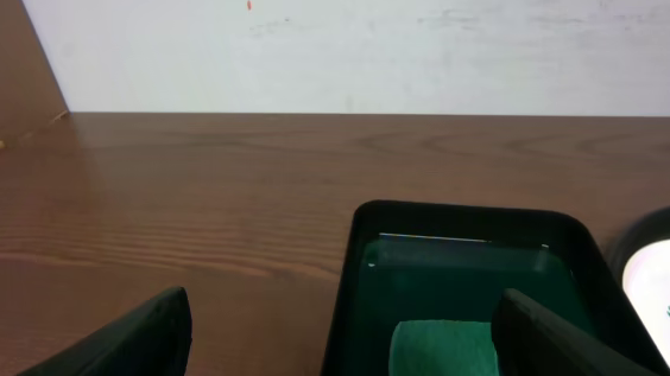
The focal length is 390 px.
the dark green rectangular tray at (471,256) L/R: Right.
TCP to the dark green rectangular tray at (471,256) along tool axis: 8 inches.
